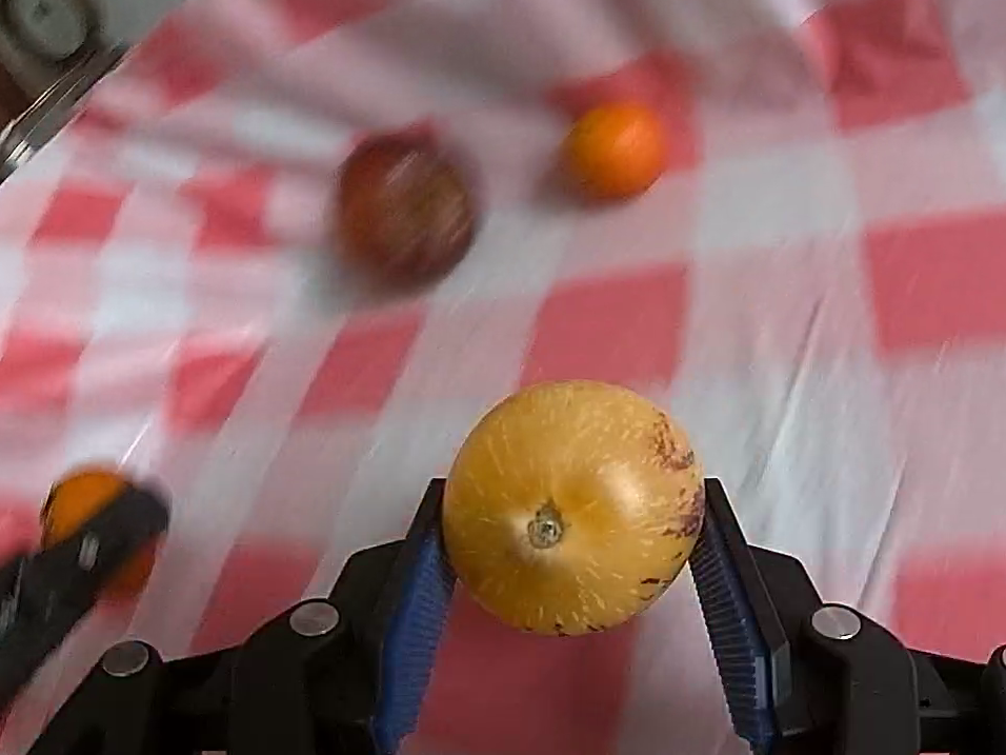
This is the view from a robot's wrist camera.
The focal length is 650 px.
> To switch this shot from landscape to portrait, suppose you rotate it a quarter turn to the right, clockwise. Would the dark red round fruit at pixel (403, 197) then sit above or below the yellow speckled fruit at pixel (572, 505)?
above
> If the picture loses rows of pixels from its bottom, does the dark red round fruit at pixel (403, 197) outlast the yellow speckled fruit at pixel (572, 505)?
yes
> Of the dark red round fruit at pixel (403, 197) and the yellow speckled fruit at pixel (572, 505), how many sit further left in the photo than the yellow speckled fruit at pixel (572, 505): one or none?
one
